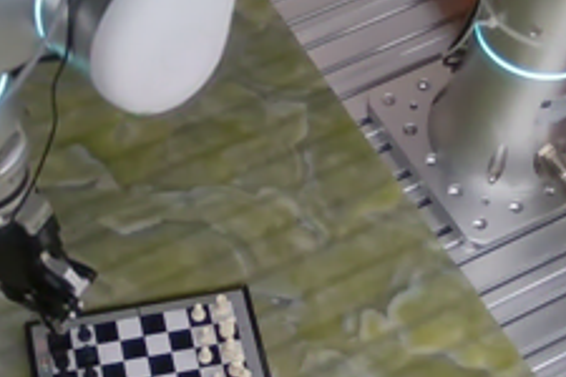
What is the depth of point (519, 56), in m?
1.07
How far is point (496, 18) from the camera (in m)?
1.06
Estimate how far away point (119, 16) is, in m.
0.68
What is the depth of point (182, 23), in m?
0.70
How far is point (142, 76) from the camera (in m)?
0.71
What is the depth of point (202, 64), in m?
0.73
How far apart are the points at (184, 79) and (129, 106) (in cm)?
3.9
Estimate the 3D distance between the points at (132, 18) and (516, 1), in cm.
46.9
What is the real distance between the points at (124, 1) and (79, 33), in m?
0.04
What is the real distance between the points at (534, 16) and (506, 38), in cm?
4.4
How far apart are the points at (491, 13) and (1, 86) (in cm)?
48.9
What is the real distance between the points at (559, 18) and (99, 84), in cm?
48.7
